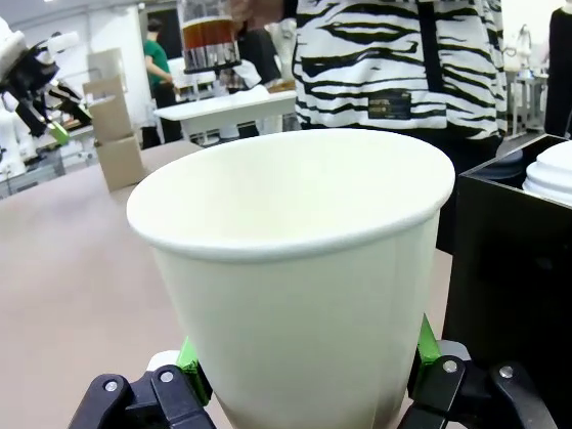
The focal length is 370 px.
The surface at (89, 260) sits 41.8 centimeters from the camera.
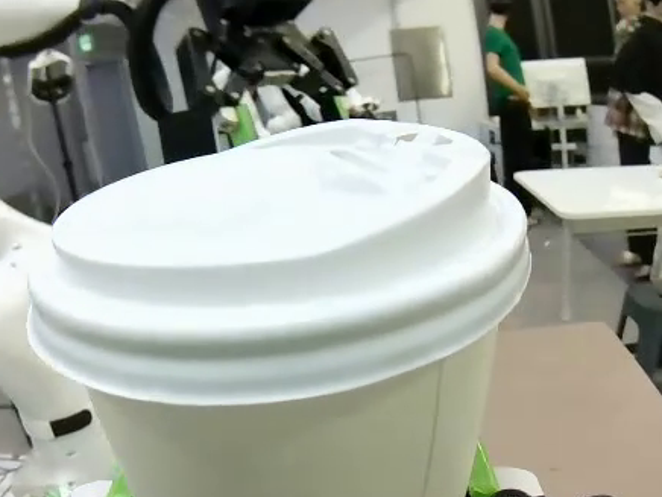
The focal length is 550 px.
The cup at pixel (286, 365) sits 6.1 centimeters from the camera.
